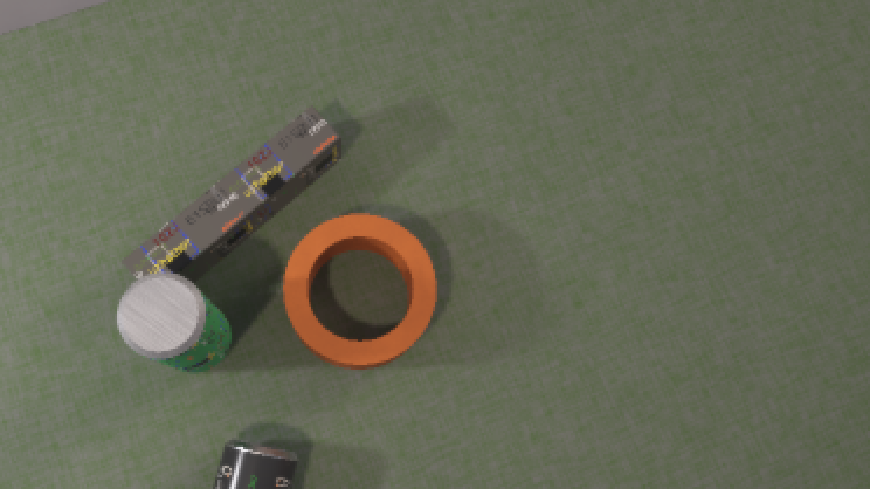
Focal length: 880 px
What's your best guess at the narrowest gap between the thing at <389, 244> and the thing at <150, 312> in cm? Approx. 4.5 cm
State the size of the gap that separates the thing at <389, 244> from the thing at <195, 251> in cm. Approx. 3.7 cm
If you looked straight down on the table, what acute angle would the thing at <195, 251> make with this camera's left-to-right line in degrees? Approx. 43 degrees
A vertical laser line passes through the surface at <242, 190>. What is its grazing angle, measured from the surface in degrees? Approx. 90 degrees
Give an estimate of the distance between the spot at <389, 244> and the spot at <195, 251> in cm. Approx. 13.7 cm
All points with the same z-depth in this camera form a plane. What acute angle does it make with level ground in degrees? Approx. 14 degrees
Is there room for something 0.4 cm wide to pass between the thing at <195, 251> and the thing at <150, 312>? Yes
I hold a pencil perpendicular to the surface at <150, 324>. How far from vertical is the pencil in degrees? Approx. 0 degrees
